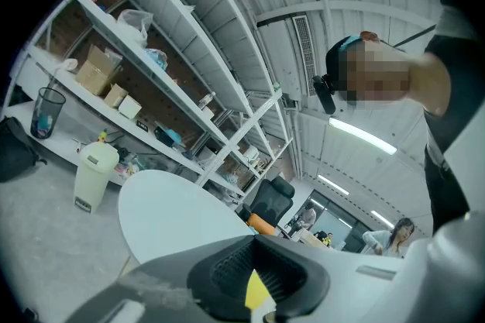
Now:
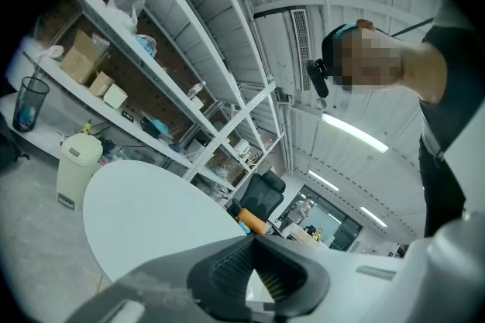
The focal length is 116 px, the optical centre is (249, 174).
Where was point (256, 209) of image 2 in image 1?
[266, 214]
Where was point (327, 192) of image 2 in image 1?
[337, 196]
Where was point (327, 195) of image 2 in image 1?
[337, 199]
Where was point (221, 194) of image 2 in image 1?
[232, 199]
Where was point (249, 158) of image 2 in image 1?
[259, 164]
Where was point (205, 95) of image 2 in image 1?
[215, 104]
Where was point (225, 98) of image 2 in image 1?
[233, 107]
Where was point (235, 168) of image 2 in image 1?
[245, 174]
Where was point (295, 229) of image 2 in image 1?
[305, 234]
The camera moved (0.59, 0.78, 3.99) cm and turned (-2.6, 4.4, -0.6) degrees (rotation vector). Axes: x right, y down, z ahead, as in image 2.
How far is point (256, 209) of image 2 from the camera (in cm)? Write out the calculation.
In image 1: (266, 214)
Lens distortion: small
With the camera's turn undone = (266, 214) rotated by (2.6, -4.4, 0.6) degrees = (256, 208)
Parallax in y = 208 - 209 = -1 px, too small to triangulate
Depth by eye ≈ 136.3 cm
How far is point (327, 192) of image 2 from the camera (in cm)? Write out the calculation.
In image 1: (337, 196)
Lens distortion: too large to triangulate
Depth by eye ≈ 451.1 cm
